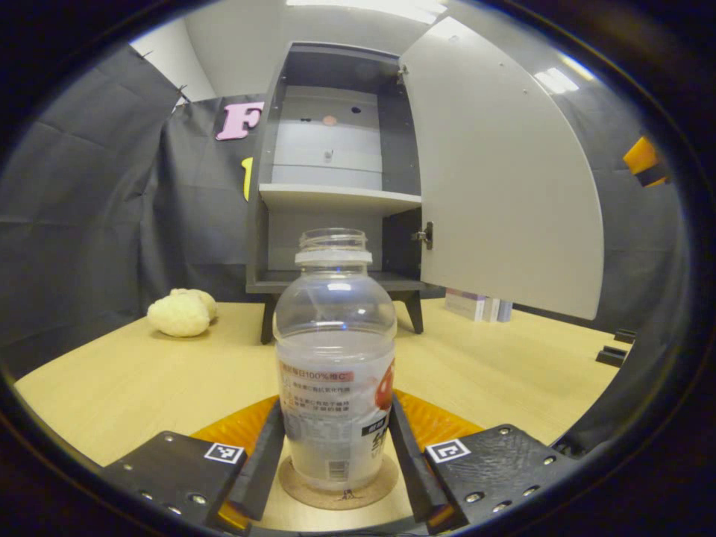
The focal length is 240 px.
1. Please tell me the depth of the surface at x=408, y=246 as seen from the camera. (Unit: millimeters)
585 millimeters
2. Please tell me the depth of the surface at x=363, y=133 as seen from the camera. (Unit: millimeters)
736 millimeters
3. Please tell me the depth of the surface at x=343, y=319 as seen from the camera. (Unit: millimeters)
102 millimeters
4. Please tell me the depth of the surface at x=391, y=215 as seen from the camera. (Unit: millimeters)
680 millimeters
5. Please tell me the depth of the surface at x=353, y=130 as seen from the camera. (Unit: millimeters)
725 millimeters
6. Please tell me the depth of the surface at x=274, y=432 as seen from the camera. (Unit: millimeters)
90 millimeters
